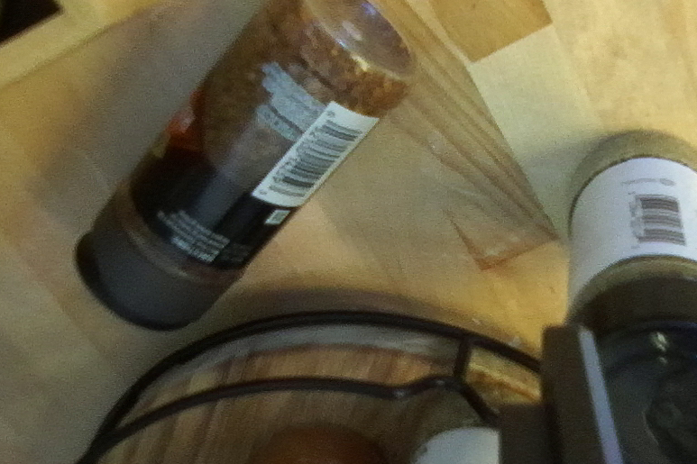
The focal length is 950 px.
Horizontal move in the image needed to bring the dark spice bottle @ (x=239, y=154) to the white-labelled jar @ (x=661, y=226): right.
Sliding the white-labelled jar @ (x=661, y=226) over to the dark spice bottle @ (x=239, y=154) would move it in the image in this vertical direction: up.
